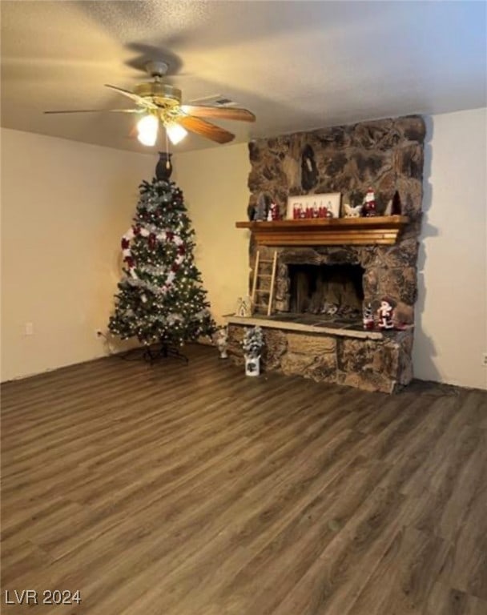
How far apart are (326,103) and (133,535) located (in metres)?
3.34

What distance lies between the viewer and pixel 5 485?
2471 mm

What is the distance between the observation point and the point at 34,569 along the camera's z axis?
184cm

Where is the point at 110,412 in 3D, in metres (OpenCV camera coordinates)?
(-1.06, 0.83, 3.56)

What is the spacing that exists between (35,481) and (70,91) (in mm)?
2679

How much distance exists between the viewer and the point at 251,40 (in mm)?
2447

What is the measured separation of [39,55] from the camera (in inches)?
103

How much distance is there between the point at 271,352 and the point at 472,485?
237cm

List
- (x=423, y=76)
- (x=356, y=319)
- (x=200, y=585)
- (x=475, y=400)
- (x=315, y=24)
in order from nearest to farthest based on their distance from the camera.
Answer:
1. (x=200, y=585)
2. (x=315, y=24)
3. (x=423, y=76)
4. (x=475, y=400)
5. (x=356, y=319)

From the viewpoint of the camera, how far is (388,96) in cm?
347

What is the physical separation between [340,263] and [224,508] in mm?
2963

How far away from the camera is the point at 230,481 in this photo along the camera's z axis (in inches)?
99.7

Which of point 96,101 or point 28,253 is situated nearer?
point 96,101

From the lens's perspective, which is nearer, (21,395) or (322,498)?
(322,498)

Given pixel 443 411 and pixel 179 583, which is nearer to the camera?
pixel 179 583

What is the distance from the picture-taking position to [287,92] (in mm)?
3318

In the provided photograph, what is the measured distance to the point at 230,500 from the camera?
2.34 m

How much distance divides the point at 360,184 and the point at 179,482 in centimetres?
328

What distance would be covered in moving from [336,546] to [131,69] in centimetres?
296

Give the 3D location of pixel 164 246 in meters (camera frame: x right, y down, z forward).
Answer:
(-0.85, -0.66, 4.82)

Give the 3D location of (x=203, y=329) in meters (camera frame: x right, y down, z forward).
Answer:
(-0.45, 0.24, 4.92)

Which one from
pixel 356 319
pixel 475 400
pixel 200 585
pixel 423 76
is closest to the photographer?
pixel 200 585

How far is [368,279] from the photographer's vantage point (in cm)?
437
